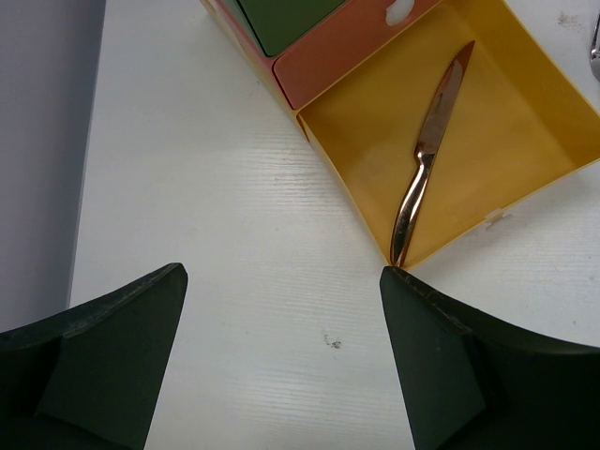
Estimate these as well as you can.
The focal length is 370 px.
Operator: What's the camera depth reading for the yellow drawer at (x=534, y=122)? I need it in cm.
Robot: around 31.7 cm
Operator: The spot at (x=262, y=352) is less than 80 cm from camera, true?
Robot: yes
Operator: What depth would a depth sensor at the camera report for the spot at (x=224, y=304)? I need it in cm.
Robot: around 35.6 cm
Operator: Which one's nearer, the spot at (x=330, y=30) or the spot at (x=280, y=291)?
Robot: the spot at (x=330, y=30)
